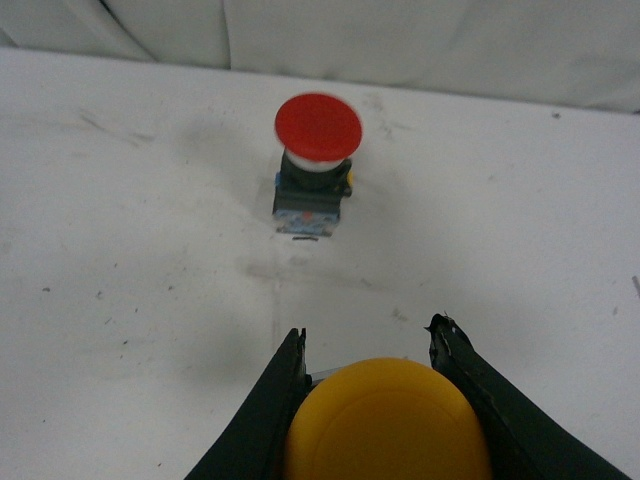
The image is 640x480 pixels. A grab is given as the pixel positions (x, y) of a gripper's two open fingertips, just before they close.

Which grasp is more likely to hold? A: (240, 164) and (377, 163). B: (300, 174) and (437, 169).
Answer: A

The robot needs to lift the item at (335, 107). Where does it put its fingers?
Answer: [[251, 159], [369, 170]]

